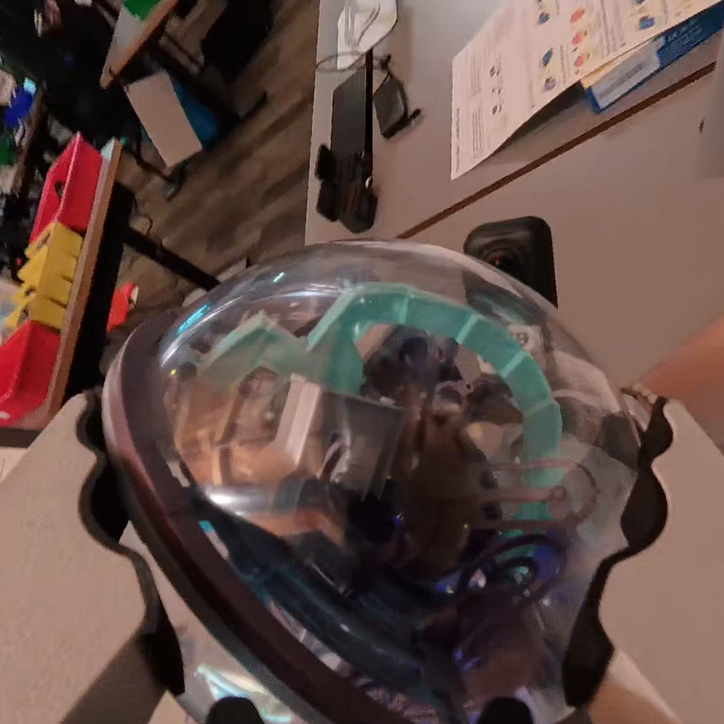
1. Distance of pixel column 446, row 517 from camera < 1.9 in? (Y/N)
N
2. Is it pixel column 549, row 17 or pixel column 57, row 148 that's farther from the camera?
pixel column 57, row 148
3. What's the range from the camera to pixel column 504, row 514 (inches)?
4.5
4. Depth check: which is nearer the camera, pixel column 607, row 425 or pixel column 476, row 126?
pixel column 607, row 425
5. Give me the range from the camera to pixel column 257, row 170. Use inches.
123.2
